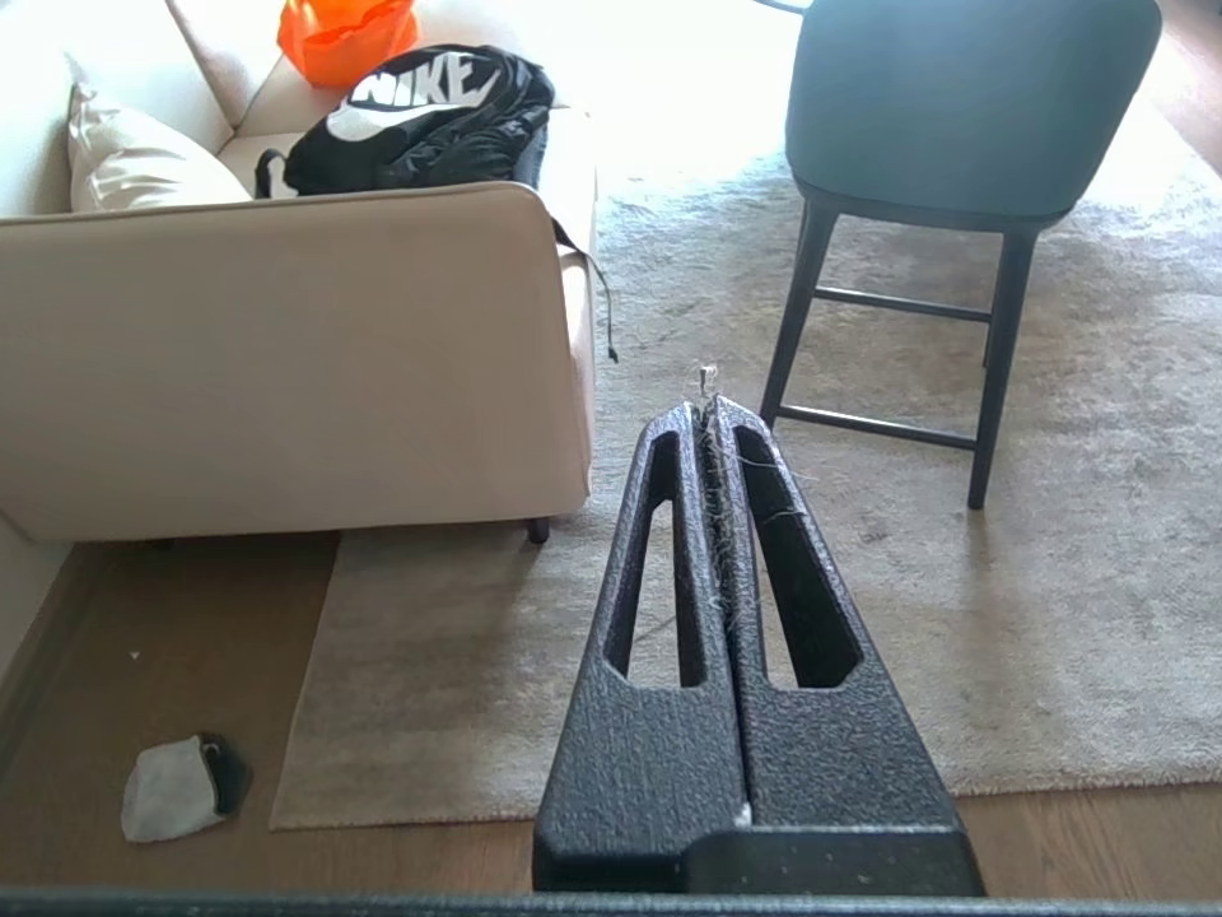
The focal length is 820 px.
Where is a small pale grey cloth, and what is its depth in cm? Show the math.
Location: (169, 790)
Opposite edges: (170, 742), (195, 833)
Span in the image = √((195 − 170)² + (833 − 742)²) = 94 px
Real span ≈ 12.5 cm
Depth = focal length × real span ÷ span in the image = 820 × 12.5 ÷ 94 = 109.0 cm
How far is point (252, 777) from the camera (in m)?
1.128
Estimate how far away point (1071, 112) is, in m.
0.889
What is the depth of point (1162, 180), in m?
1.983
